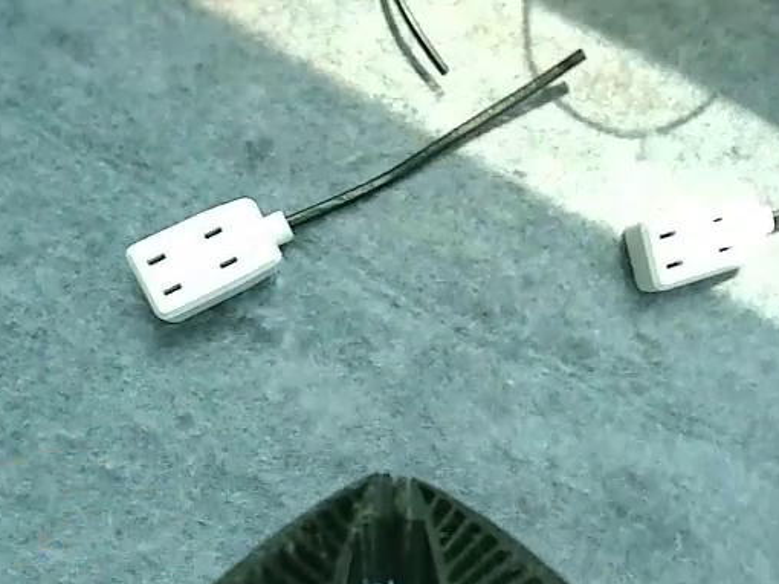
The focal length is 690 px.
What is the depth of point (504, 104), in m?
0.281
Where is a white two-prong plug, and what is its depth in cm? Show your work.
Location: (217, 253)
Edges: (142, 288), (285, 222)
Size in pixels = √((285 − 142)² + (288 − 222)²) = 157 px
Actual size ≈ 5.7 cm
Depth = focal length × actual size / size in pixels = 690 × 5.7 / 157 = 25.1 cm
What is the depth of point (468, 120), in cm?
28.2
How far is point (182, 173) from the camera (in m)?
0.270
